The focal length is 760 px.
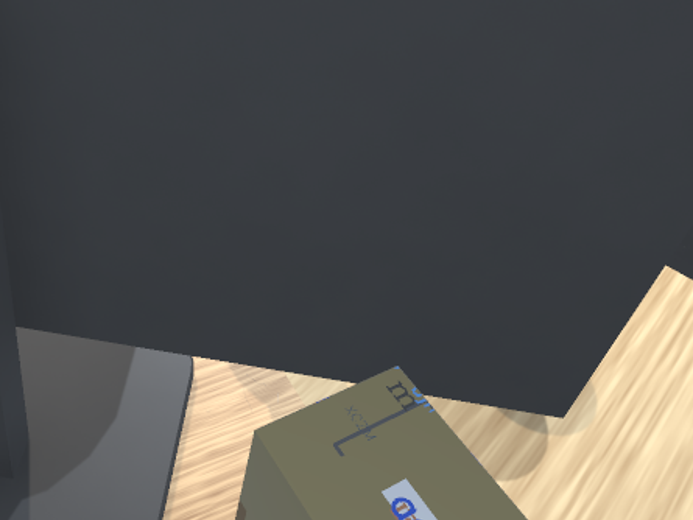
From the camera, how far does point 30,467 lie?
0.40 meters

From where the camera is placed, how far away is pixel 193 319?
0.34 m

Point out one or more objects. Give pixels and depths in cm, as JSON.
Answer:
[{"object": "monitor", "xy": [204, 80], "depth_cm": 25.9}]

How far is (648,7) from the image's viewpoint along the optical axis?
0.24 meters

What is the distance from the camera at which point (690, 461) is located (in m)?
0.52

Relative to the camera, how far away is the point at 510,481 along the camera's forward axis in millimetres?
479

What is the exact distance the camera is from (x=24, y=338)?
461mm

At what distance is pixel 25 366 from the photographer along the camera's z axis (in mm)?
447

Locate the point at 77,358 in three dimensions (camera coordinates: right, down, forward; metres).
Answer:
(-0.168, 0.061, 0.459)

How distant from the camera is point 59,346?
18.21 inches
